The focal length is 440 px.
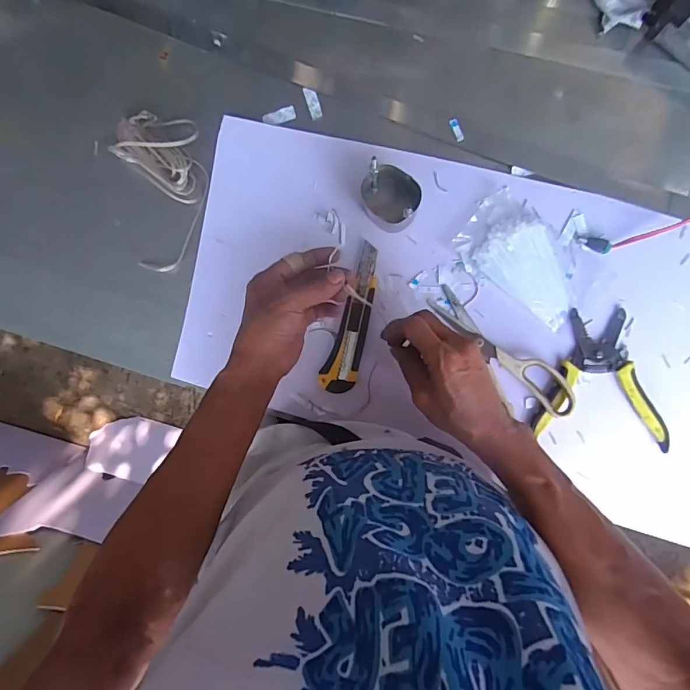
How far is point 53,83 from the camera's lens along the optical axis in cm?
51.7

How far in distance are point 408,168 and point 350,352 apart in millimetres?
219

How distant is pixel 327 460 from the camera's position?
0.356 metres

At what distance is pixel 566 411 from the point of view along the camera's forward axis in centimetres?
47.1

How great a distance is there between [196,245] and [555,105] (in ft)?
1.448

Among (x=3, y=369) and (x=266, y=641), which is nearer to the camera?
(x=266, y=641)

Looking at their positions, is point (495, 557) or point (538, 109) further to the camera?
point (538, 109)

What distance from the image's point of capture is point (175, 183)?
52.2cm

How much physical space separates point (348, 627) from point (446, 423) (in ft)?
0.612

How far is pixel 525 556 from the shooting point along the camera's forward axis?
267mm

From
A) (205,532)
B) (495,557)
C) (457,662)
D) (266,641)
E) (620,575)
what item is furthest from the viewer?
(205,532)

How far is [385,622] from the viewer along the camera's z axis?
229mm

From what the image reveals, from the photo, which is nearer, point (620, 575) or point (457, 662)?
point (457, 662)

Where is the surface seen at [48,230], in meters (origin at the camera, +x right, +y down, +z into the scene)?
(-0.363, -0.140, 0.538)

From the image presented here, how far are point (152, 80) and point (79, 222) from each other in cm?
19.4

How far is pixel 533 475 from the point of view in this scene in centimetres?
35.5

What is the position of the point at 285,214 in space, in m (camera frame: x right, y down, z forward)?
(-0.070, -0.154, 0.518)

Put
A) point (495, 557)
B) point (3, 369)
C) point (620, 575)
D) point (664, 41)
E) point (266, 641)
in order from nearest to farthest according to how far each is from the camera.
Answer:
point (266, 641) → point (495, 557) → point (620, 575) → point (664, 41) → point (3, 369)

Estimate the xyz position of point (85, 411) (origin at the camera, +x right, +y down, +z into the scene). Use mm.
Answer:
(-811, 207, 1374)

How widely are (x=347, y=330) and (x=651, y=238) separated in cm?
34.2

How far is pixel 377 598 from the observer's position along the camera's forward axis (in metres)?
0.240

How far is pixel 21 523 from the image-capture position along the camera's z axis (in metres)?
1.082

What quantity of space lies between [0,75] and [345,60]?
0.403 m
